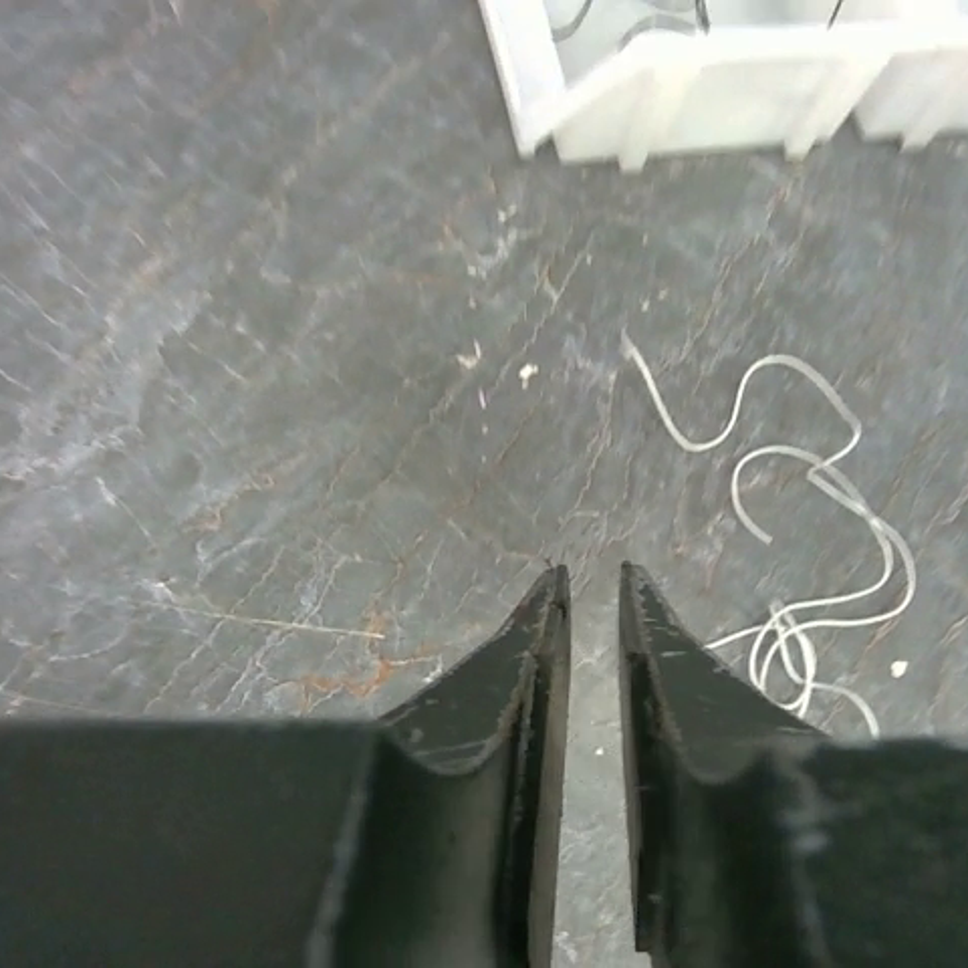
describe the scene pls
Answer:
A dark two-fingered gripper points over a grey, stone-patterned surface with pale and rusty veins. A tangled pale cord lies on the right, and part of a white plastic tray with dark cord-like items in it shows at the top right. A few small white crumbs or flecks are scattered about.
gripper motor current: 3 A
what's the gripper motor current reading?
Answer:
3 A
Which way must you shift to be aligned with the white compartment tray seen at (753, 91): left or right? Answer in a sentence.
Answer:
Pretty sure it's right.
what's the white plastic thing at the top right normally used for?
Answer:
holding or storing small items
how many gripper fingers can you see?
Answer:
two
